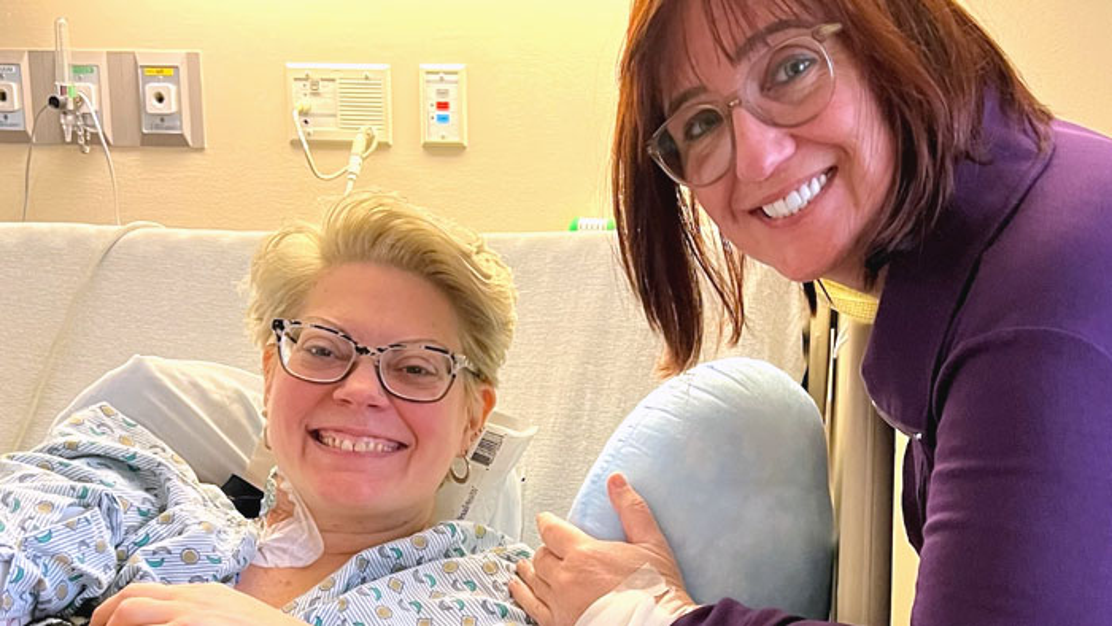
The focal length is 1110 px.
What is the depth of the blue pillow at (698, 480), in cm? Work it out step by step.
Opposite edges: (568, 515), (833, 515)
Real size ≈ 29.2 cm
Size in pixels = 833 - 568 = 265 px
Distance = focal length × real size / size in pixels = 1110 × 29.2 / 265 = 122.3 cm
